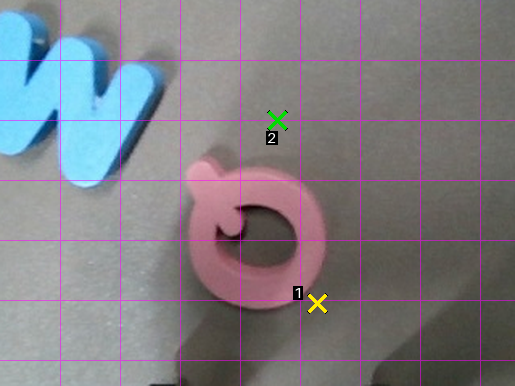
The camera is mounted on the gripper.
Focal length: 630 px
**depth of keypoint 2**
Approximately 143mm

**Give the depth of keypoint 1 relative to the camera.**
Approximately 151mm

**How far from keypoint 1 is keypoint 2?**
Approximately 45mm

